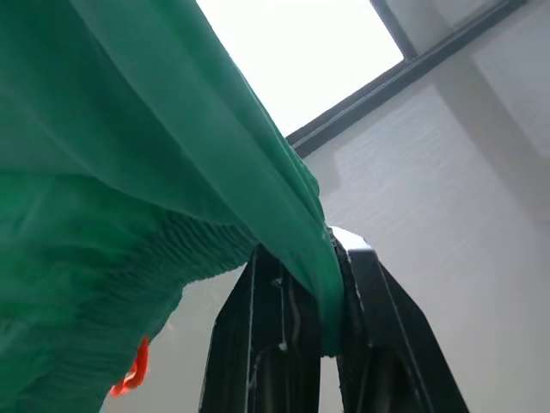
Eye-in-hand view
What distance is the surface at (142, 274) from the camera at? about 124 millimeters
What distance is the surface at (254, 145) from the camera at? about 66 millimeters
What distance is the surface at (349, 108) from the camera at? about 758 millimeters
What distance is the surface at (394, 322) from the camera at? about 64 millimeters
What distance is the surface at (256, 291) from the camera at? about 66 millimeters
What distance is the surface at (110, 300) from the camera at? about 127 millimeters
